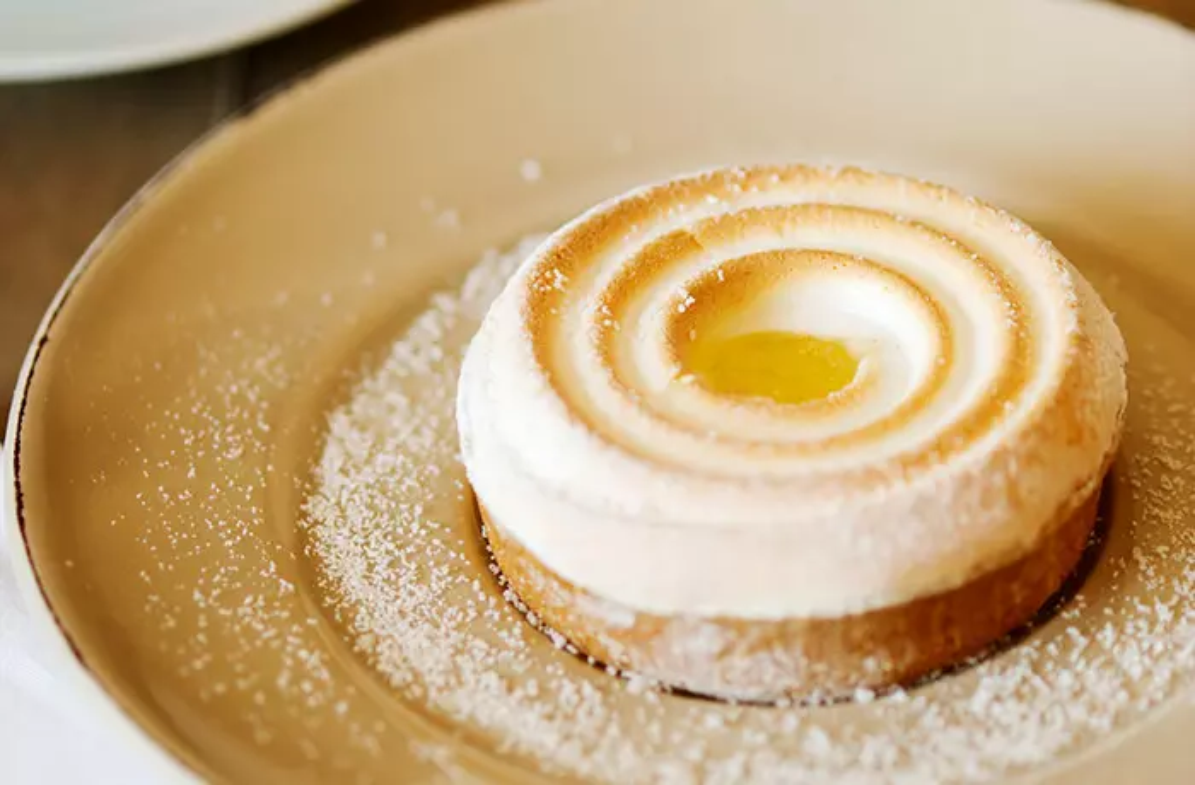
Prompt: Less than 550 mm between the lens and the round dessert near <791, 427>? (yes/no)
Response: yes

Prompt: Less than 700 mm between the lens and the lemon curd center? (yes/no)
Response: yes

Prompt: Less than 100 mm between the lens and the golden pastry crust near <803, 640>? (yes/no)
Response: no

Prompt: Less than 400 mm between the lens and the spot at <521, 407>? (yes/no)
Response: yes

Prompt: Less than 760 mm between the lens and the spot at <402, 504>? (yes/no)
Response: yes

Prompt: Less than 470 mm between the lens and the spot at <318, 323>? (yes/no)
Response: yes

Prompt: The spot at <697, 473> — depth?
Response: approx. 270 mm

